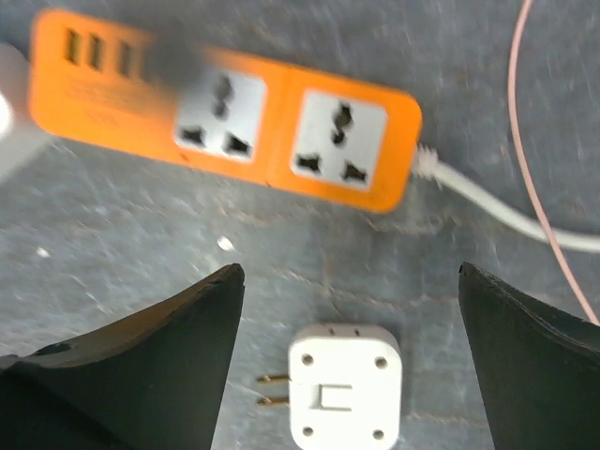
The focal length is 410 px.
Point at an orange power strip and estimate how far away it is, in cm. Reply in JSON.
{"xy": [288, 127], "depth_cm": 16.3}
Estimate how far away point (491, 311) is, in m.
0.116
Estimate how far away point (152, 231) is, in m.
0.206
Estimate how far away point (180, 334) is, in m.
0.095
